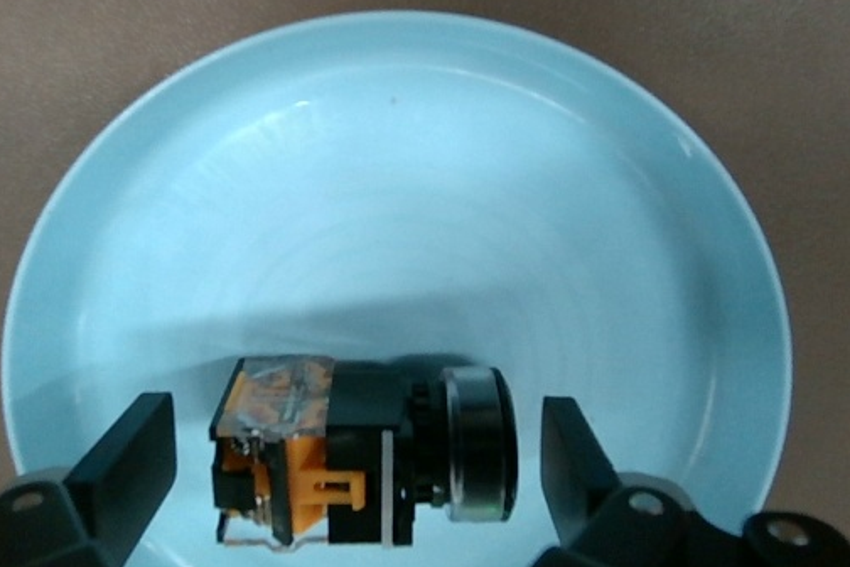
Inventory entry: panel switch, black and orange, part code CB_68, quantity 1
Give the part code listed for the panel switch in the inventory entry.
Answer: CB_68
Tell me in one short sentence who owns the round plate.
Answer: I can't tell from the photo who owns the plate.
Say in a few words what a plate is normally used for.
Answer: Serving or holding food
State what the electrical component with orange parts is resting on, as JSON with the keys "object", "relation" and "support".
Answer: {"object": "electrical component with orange parts", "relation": "on", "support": "light blue plate"}
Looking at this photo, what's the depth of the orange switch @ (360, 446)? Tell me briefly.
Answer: The depth of the orange switch @ (360, 446) is 0.138 metres.
